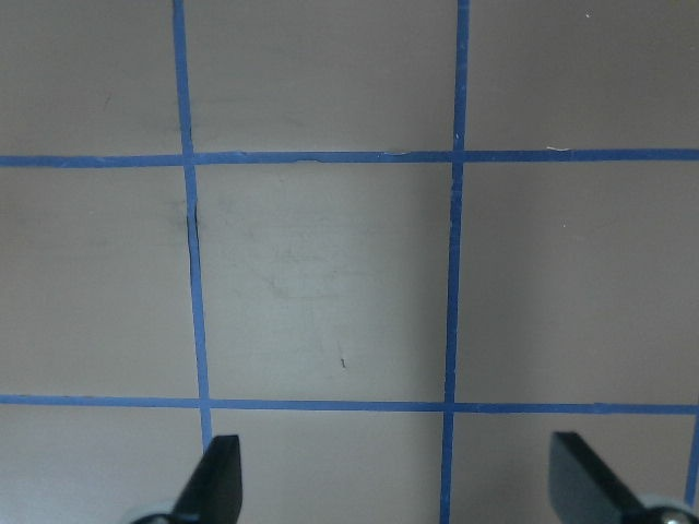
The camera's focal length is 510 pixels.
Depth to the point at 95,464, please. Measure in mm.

approximately 519 mm

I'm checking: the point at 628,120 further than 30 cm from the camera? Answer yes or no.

yes

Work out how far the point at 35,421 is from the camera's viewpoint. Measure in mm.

approximately 513 mm

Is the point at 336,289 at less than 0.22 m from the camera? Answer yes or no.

no

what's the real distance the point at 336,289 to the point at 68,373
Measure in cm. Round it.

approximately 28 cm

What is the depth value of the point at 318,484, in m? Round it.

approximately 0.51 m

